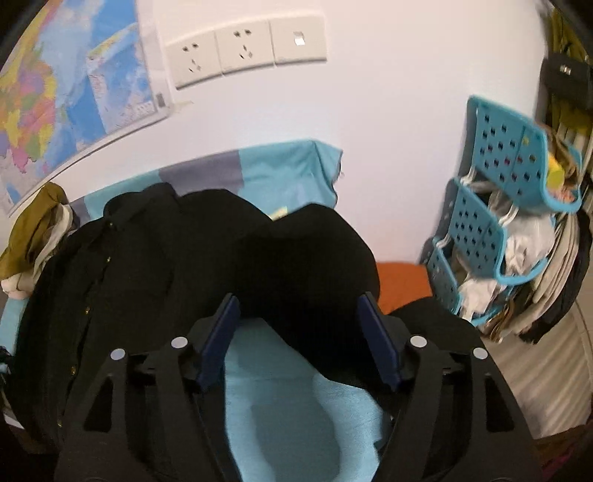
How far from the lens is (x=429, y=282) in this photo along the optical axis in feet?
2.14

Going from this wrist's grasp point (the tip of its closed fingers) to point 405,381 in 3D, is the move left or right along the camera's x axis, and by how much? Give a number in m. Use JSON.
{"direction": "right", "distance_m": 0.033}

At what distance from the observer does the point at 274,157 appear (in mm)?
391

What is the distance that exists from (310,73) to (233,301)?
1.195ft

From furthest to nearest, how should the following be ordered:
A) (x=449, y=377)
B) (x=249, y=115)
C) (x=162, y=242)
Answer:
(x=249, y=115), (x=162, y=242), (x=449, y=377)

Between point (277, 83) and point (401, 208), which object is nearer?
point (277, 83)

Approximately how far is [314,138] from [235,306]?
1.174ft

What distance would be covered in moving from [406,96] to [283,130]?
24.6 centimetres

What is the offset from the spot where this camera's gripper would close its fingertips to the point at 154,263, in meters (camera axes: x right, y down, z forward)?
(-0.169, -0.011, 0.102)

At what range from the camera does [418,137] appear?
39.0 centimetres

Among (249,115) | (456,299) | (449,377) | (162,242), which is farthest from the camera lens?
(456,299)

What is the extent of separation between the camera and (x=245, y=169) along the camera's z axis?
0.39 m

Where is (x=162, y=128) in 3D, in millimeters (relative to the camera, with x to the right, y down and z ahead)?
(-245, -206, 325)

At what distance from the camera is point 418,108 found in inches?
13.57

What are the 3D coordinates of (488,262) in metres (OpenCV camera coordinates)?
(0.440, 0.047, 0.389)

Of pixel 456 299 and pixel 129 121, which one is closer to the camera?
pixel 129 121

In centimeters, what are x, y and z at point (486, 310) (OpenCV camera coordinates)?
(57.2, 20.6, 49.4)

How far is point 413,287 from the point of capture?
2.057 ft

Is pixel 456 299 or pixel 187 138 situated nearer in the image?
pixel 187 138

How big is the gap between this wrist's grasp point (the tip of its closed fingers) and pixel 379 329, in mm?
57

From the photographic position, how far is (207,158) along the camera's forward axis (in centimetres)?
38.0

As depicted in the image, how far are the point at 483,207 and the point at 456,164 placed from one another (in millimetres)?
129

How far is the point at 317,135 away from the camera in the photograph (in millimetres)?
380

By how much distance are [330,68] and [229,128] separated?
0.20m

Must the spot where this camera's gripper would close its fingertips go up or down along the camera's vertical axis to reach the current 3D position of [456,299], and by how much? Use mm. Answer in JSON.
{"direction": "down", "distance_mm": 121}

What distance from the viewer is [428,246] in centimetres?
62.8

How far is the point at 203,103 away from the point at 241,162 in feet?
0.43
